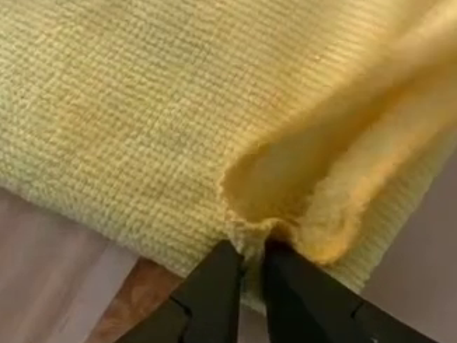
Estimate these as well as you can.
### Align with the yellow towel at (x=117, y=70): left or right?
Left.

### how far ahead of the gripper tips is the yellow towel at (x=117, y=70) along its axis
Still 9 millimetres.

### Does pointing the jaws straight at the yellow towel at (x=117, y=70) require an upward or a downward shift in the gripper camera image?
Shift up, then it points at the yellow towel at (x=117, y=70).

